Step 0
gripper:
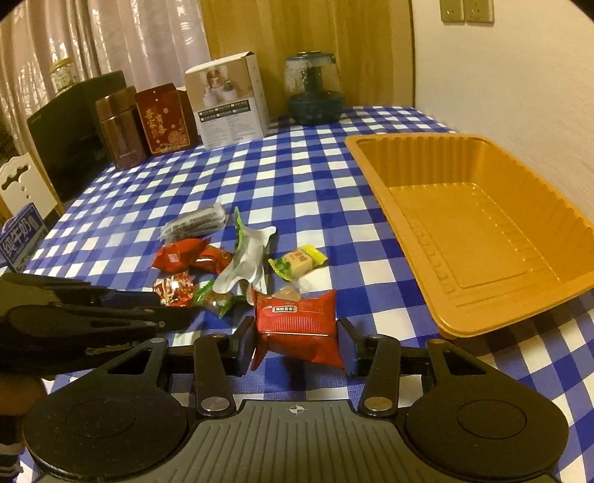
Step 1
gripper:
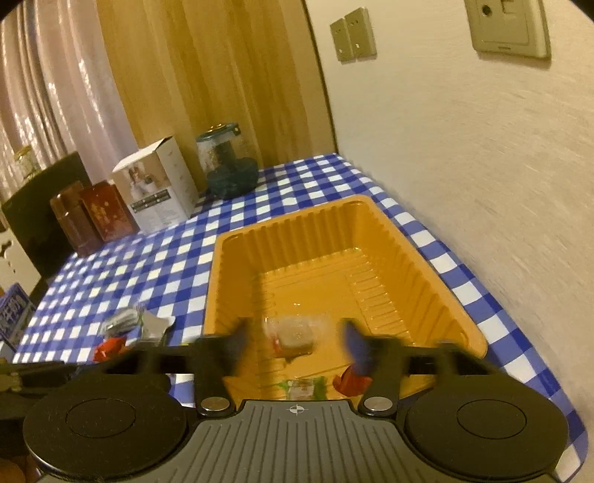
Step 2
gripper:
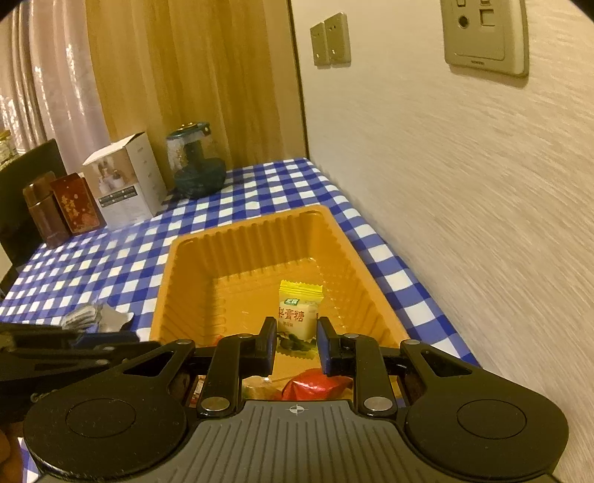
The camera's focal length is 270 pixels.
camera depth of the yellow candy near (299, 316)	141 millimetres
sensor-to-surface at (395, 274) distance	341 millimetres
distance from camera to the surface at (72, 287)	418 millimetres
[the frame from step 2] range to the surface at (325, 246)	346 millimetres
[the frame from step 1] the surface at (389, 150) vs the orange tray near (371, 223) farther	the surface at (389, 150)
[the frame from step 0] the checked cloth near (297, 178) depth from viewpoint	385 millimetres
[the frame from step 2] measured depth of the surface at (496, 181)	171 millimetres
